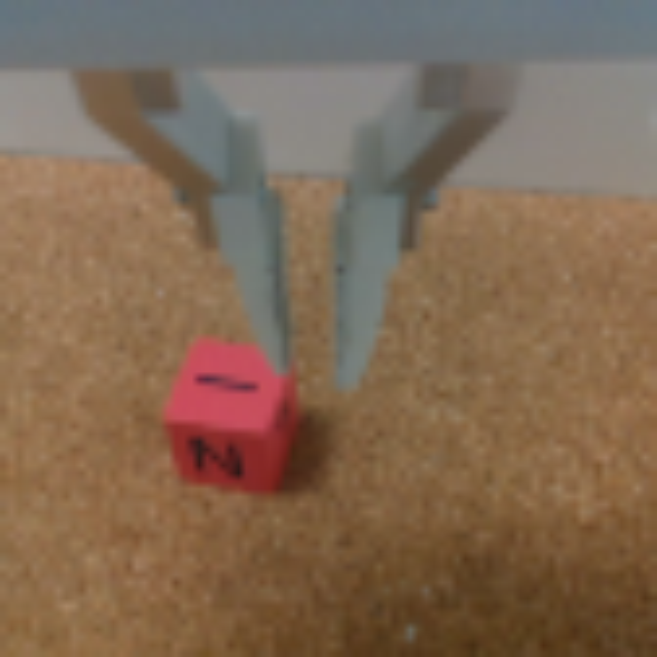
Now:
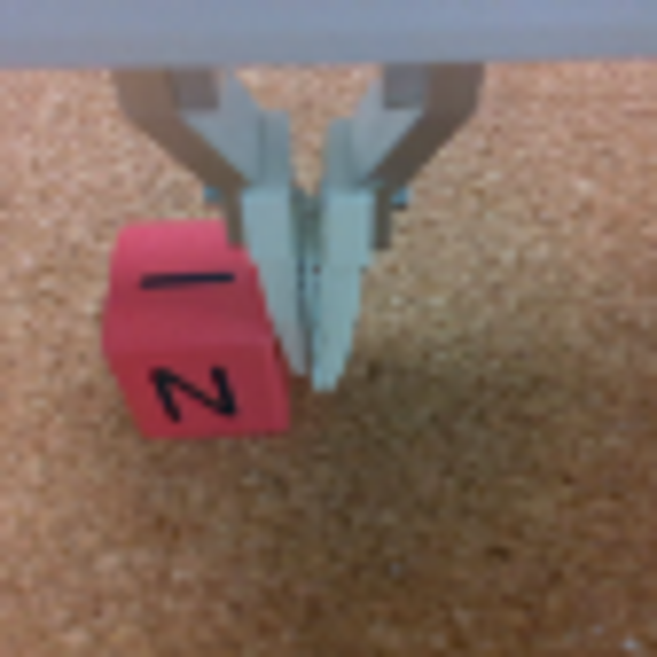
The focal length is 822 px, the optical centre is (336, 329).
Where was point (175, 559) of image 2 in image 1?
[135, 555]
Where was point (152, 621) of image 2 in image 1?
[119, 595]
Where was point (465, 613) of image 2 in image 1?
[322, 580]
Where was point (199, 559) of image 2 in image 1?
[150, 555]
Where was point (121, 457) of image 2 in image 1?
[97, 492]
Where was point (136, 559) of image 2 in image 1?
[109, 557]
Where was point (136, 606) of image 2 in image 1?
[109, 586]
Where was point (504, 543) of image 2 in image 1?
[349, 536]
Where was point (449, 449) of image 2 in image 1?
[318, 479]
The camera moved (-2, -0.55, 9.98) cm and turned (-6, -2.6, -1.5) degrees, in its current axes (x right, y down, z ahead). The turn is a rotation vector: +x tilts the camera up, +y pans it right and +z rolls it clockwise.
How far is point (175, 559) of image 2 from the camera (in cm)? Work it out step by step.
Same point in image 1: (135, 555)
Lens distortion: small
Corrected for the turn = (135, 555) rotated by (6, 2.6, 1.5) degrees = (174, 458)
Parallax in y = 458 - 559 = -101 px
Pixels from centre = 458 - 329 = 129 px
Depth = (focal length * move down - pixels from centre * move ahead) / parallax = (822 * (-0.55) - 129 * 9.98) / (-101) = (-452.1 - 1287.42) / (-101) = -1739.52 / (-101) = 17.2 cm
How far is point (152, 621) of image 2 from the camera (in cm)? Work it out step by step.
Same point in image 1: (119, 595)
Lens distortion: small
Corrected for the turn = (119, 595) rotated by (6, 2.6, 1.5) degrees = (158, 495)
Parallax in y = 495 - 621 = -126 px
Pixels from centre = 495 - 329 = 166 px
Depth = (focal length * move down - pixels from centre * move ahead) / parallax = (822 * (-0.55) - 166 * 9.98) / (-126) = (-452.1 - 1656.68) / (-126) = -2108.78 / (-126) = 16.7 cm
